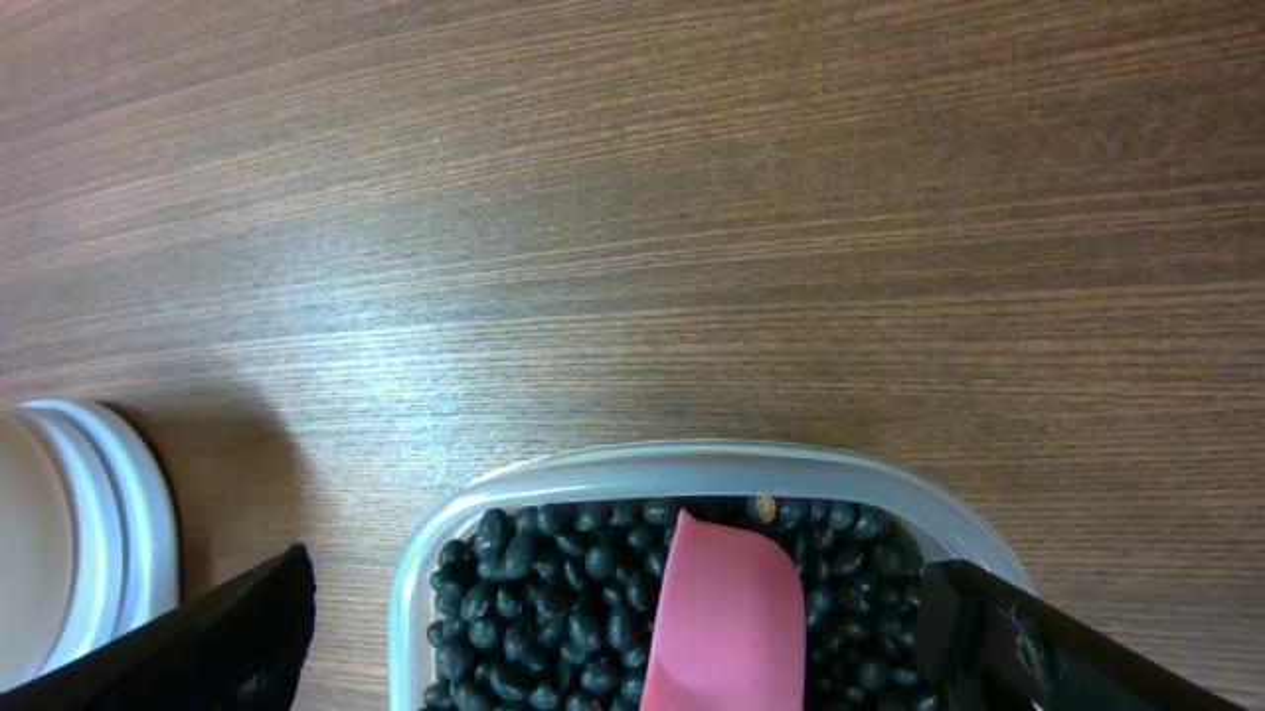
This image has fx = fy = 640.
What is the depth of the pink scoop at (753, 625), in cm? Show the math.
Actual size ~ 3.5 cm
Edge pixels: (659, 610), (805, 634)
Apparent size = sqrt((805 - 659)**2 + (634 - 610)**2) = 148 px
Depth = focal length * actual size / apparent size = 640 * 3.5 / 148 = 15.1 cm
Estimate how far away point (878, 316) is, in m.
0.21
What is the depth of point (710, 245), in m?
0.23
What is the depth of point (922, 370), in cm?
20.6
